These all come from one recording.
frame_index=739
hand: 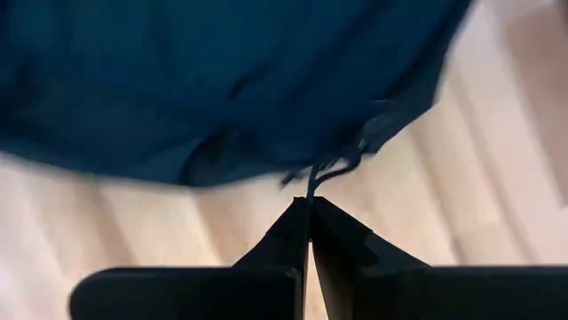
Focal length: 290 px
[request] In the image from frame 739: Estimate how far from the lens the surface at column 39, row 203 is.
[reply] 9.3in
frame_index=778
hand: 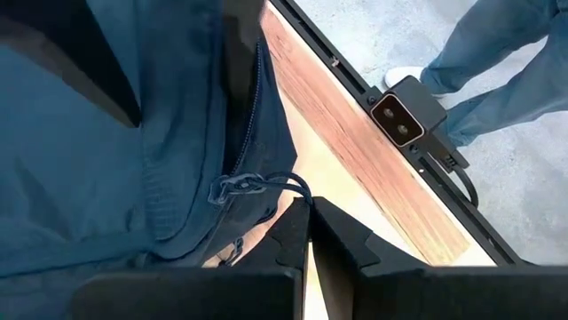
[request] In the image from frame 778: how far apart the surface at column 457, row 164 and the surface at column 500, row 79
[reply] 54.2in
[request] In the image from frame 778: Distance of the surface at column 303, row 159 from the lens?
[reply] 10.3in
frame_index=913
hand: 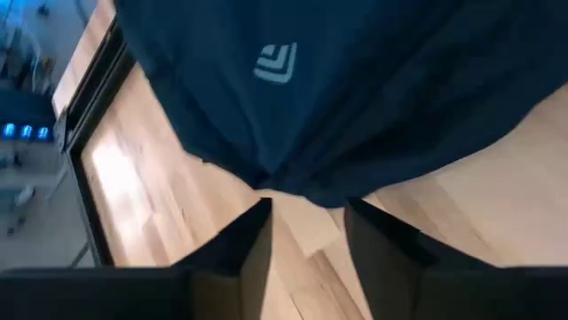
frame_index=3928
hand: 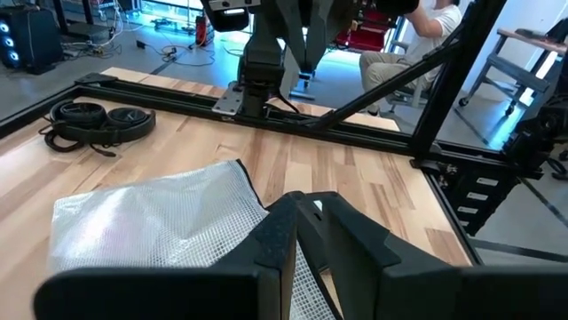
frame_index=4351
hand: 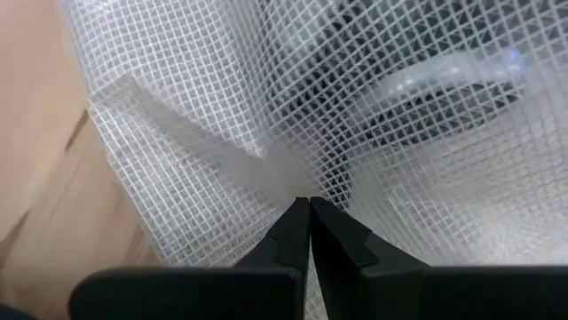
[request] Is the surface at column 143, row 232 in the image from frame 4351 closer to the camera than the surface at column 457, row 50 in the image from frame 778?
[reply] yes
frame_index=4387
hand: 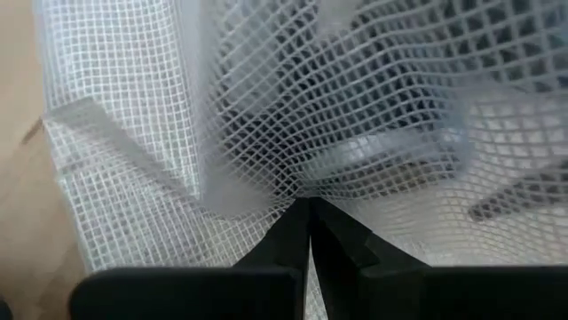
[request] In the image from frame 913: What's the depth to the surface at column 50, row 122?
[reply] 110.0in
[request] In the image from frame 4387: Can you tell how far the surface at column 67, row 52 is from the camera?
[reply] 4.5in
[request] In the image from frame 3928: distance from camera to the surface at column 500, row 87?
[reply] 141.9in
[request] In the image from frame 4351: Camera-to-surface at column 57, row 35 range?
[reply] 4.7in
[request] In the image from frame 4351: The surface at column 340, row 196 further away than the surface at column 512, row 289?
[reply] yes
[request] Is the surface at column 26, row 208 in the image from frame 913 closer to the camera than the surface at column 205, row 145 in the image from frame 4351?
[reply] no
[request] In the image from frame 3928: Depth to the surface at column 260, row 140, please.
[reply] 22.8in
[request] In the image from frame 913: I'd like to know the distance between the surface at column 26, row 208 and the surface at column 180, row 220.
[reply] 152.3in
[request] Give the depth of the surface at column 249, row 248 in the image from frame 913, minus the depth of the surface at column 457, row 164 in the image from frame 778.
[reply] -6.5in
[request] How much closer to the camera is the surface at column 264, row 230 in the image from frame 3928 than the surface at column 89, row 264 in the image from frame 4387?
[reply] 1.1in
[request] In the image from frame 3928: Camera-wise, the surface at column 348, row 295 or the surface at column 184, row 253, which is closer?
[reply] the surface at column 348, row 295
